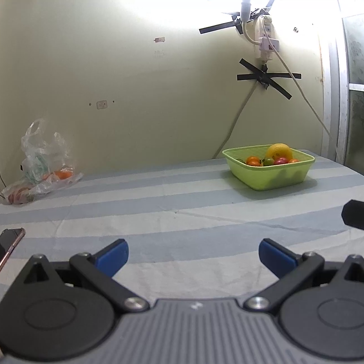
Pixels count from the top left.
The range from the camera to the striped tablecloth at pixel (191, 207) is 37.2 cm.
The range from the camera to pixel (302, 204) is 32.7 cm.
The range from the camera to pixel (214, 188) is 43.5 cm.
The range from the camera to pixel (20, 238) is 31.9 cm.
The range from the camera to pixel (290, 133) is 65.3 cm.
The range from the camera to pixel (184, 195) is 42.2 cm.
